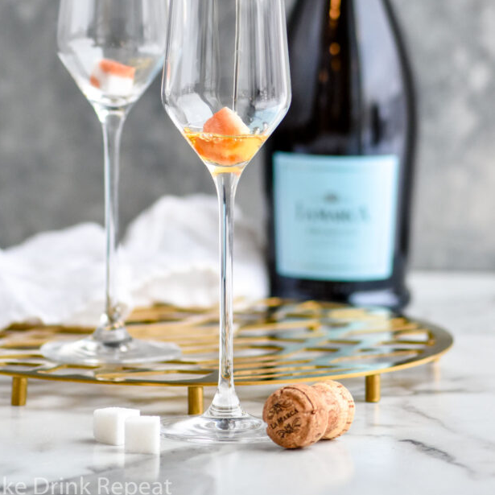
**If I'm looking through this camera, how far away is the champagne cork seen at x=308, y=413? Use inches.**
26.8 inches

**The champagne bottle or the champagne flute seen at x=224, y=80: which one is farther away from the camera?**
the champagne bottle

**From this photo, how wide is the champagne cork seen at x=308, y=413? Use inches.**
1.0 inches

